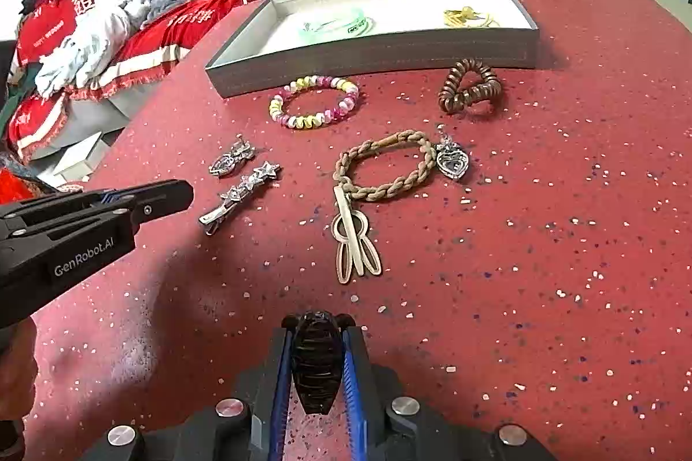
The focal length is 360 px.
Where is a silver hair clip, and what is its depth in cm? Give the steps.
Pixel: (238, 193)
Endpoints: (202, 226), (273, 164)
Span in pixels = sqrt((273 - 202)**2 + (226 - 164)**2) = 94 px
True span ~ 6.1 cm
Distance = focal length * true span / span in pixels = 360 * 6.1 / 94 = 23.4 cm
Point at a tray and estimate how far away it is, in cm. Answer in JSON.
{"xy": [415, 0], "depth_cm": 33.4}
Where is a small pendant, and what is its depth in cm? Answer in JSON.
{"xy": [450, 157], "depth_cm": 18.5}
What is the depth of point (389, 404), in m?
0.076
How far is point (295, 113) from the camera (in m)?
0.262
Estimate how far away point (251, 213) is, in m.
0.215
